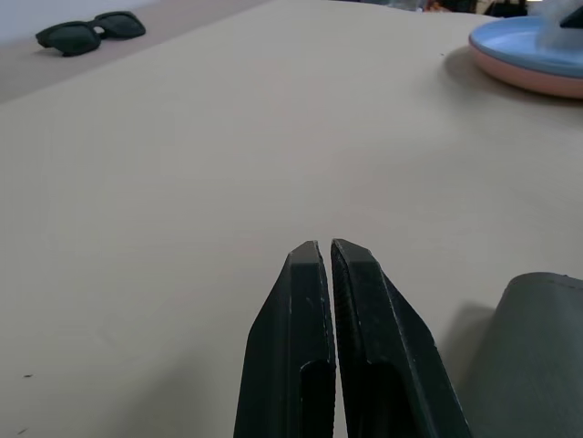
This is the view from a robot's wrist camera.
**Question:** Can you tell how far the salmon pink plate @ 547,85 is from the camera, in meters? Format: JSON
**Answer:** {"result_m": 0.312}

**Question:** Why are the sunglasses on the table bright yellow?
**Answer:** They aren't yellow; they're black.

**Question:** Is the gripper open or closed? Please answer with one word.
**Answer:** Closed

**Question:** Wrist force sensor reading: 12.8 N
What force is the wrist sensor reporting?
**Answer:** The wrist sensor is reporting a force of 12.8 N.

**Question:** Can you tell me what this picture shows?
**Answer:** A robot gripper is over a pale tabletop with dark sunglasses at the far left, stacked blue and pink plates at the upper right, and a grey-green object at the lower right.

